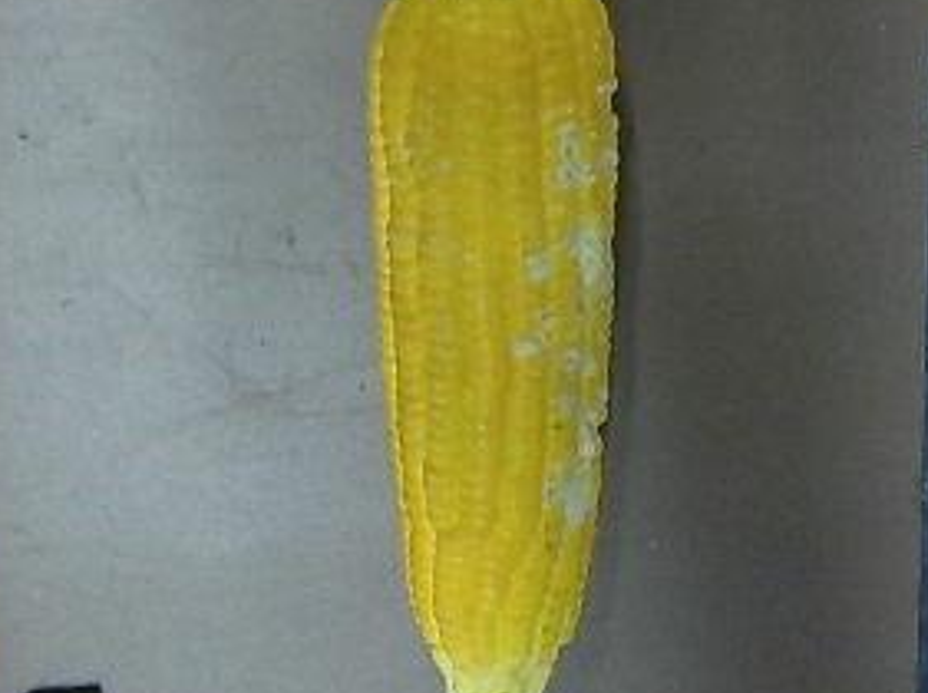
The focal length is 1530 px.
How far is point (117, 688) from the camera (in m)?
0.379
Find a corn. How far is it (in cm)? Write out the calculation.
Position in the image: (490, 61)
Edge pixels: (384, 358), (609, 358)
Size in the image = 609 - 384 = 225 px
Actual size ~ 4.7 cm
Distance from the camera = focal length * actual size / size in the image = 1530 * 4.7 / 225 = 32.0 cm
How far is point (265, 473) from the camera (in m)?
0.365
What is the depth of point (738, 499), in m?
0.368
